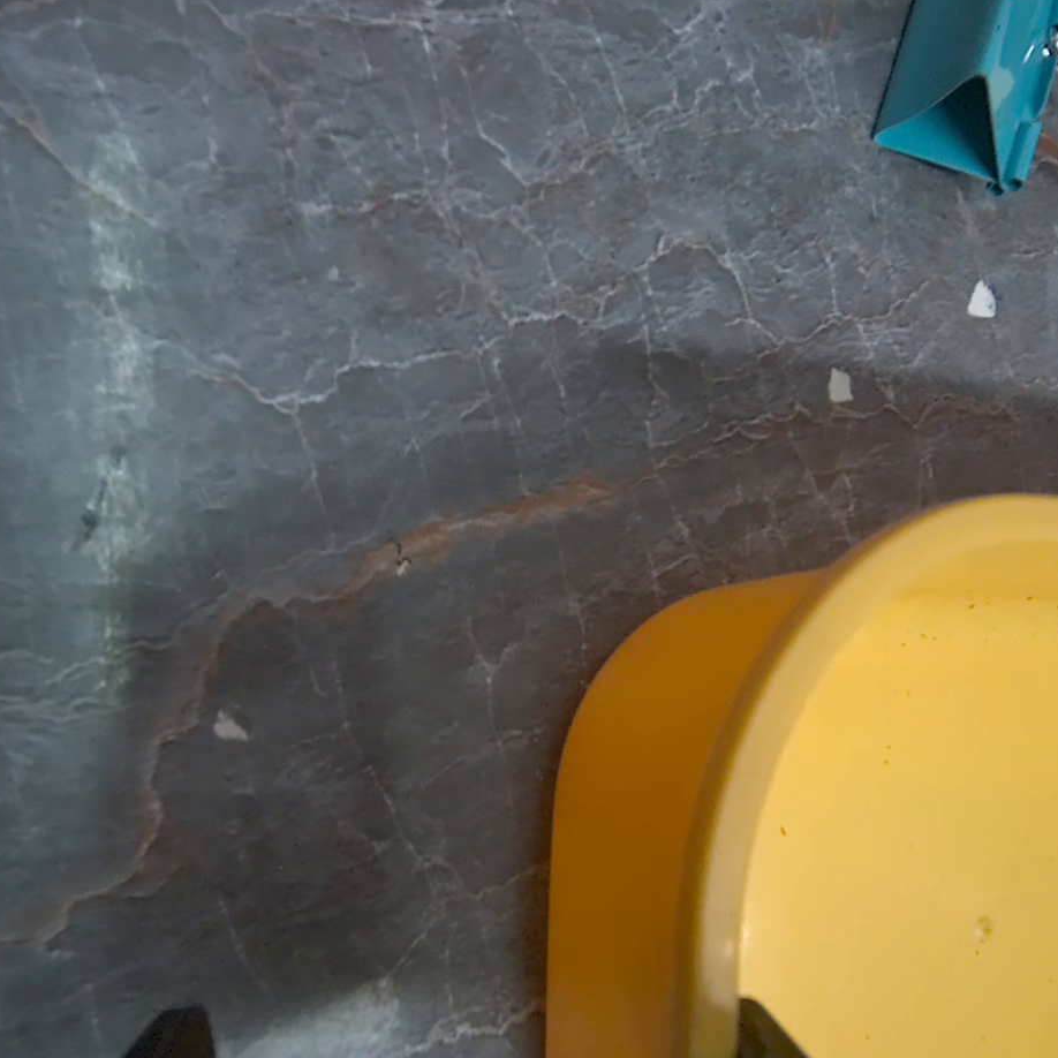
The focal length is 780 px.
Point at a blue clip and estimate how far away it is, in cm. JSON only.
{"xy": [992, 4], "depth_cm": 15.8}
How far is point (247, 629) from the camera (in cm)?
13.1
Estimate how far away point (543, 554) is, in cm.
14.9
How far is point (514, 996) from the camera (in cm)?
14.6
